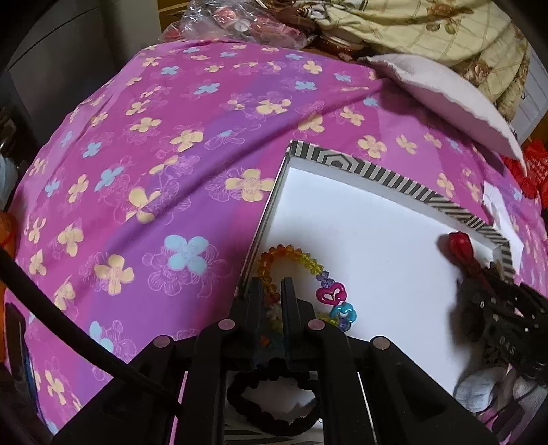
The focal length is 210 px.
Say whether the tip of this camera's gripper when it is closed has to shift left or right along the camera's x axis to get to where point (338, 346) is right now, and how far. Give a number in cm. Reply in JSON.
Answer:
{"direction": "right", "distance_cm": 2.1}

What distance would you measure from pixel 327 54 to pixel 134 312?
734mm

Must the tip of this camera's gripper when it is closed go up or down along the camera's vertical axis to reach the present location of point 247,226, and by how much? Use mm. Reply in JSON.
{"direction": "up", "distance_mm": 38}

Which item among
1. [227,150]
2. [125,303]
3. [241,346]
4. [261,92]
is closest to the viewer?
[241,346]

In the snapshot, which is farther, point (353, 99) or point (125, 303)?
point (353, 99)

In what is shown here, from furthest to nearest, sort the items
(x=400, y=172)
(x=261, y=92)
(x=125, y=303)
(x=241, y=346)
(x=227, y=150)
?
(x=261, y=92) > (x=400, y=172) > (x=227, y=150) > (x=125, y=303) > (x=241, y=346)

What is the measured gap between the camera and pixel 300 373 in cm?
11.7

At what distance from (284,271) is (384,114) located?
0.301 metres

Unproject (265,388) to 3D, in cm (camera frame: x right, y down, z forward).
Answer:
(-0.7, 11.3, 11.9)

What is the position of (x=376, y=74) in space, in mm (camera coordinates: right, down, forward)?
(228, -346, 334)

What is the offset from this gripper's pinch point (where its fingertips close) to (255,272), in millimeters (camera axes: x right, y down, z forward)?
(-13, -5, 14)

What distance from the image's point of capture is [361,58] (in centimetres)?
42.1

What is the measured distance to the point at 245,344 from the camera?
0.215 ft

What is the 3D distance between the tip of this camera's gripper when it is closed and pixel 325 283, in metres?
0.045

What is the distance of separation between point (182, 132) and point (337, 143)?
185 millimetres

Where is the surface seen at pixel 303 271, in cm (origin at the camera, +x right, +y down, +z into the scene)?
(2.2, 3.2, 15.8)

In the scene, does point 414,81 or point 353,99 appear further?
point 353,99

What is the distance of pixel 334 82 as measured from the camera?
0.986ft

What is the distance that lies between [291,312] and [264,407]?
100mm

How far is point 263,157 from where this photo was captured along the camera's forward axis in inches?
8.03

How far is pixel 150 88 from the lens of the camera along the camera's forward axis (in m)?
0.262

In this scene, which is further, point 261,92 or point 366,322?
point 261,92

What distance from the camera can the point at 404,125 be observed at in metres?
0.267

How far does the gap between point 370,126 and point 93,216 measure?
14.06 inches

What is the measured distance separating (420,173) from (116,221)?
350 millimetres

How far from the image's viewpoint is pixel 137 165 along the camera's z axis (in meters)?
0.193

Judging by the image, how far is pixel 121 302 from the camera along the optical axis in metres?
0.136
